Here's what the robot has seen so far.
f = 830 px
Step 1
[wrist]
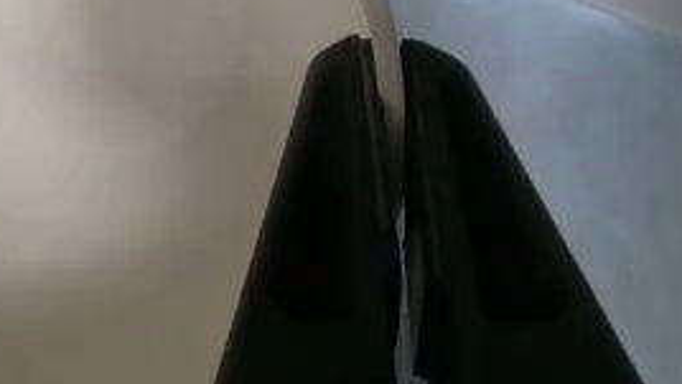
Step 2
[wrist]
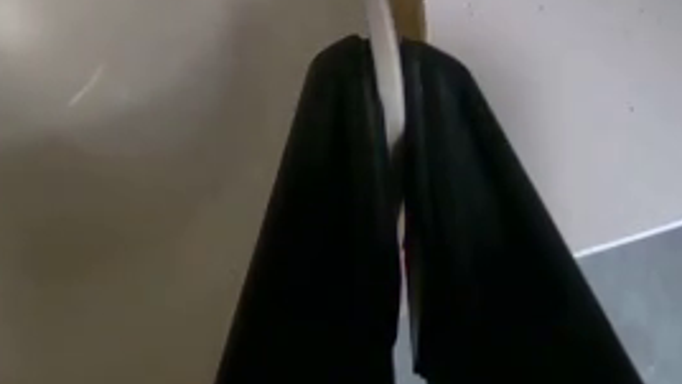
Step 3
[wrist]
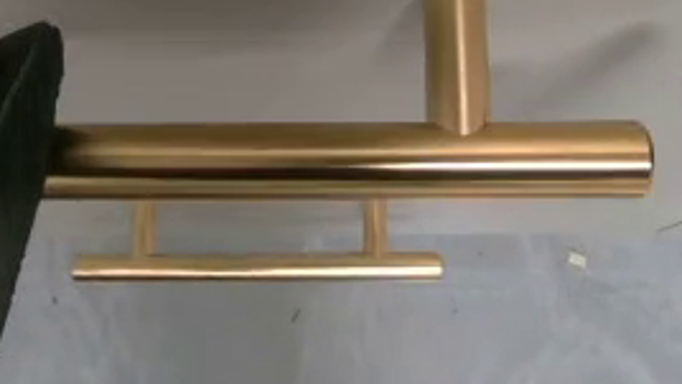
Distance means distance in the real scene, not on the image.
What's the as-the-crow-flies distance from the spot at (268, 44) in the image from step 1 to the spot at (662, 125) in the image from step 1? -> 53.6 centimetres
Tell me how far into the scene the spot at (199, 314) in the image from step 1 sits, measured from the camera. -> 17.2 centimetres
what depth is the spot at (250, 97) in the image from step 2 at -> 17.1 centimetres
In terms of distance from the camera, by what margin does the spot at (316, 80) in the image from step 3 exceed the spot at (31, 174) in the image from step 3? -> 7.2 centimetres
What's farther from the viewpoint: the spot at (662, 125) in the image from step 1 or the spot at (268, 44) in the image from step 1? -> the spot at (662, 125) in the image from step 1
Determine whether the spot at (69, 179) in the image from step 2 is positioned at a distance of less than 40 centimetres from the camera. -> yes
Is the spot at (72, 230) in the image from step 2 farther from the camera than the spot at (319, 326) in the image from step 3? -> no
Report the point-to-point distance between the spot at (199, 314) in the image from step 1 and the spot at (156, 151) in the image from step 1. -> 3.9 centimetres
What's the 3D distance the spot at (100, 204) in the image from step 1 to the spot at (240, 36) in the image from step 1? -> 5.2 centimetres
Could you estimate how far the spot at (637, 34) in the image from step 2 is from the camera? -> 18.3 centimetres
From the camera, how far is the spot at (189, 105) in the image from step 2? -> 17.8 centimetres
